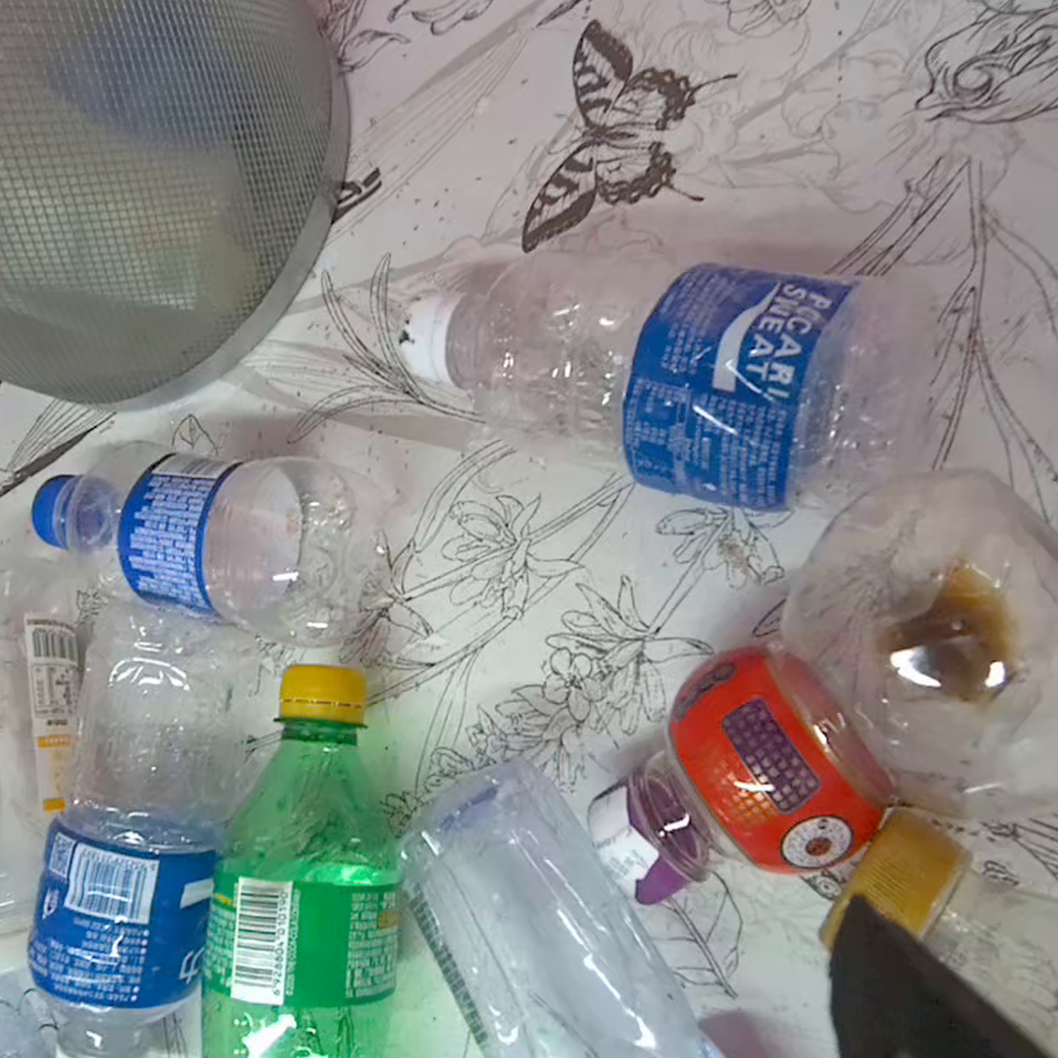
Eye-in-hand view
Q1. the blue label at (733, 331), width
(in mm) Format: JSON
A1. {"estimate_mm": 45}

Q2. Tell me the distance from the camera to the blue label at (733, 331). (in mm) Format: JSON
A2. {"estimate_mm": 240}

